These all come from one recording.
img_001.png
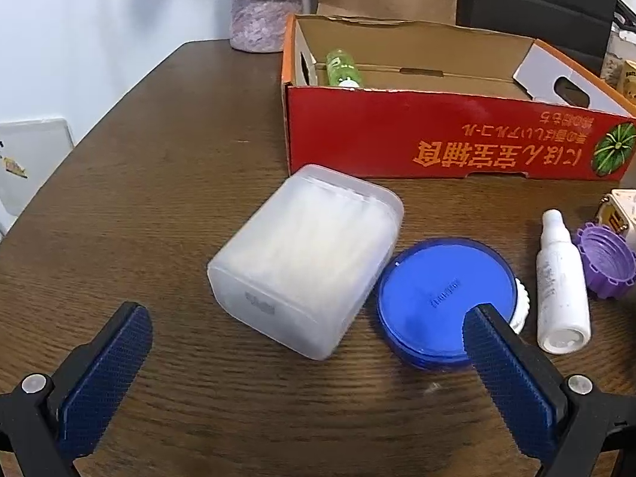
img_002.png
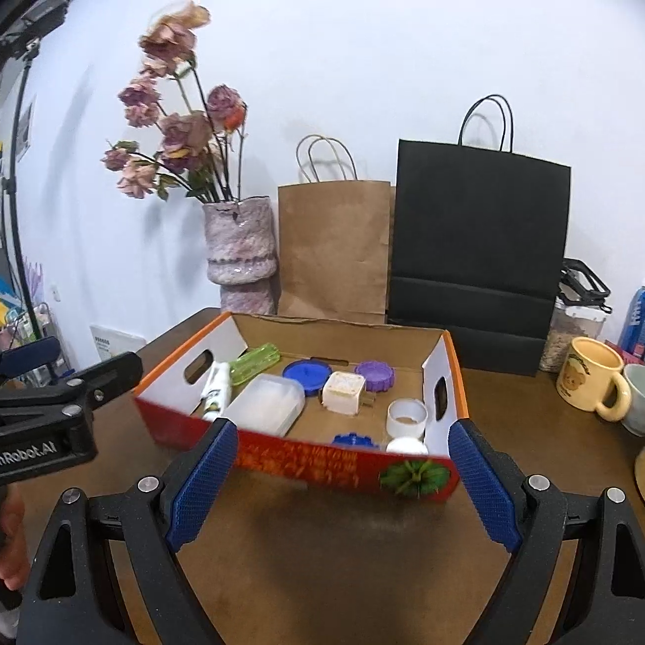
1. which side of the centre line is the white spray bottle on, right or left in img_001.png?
Right.
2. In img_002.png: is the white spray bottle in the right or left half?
Left.
